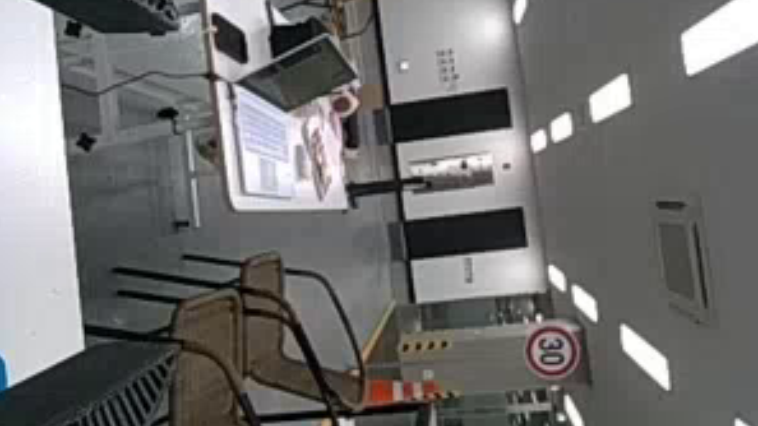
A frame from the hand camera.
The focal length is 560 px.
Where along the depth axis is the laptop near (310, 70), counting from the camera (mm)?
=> 1314
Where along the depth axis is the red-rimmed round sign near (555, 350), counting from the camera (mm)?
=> 4672
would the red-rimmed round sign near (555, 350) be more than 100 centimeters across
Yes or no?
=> No
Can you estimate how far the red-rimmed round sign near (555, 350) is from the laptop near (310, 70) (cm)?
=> 410
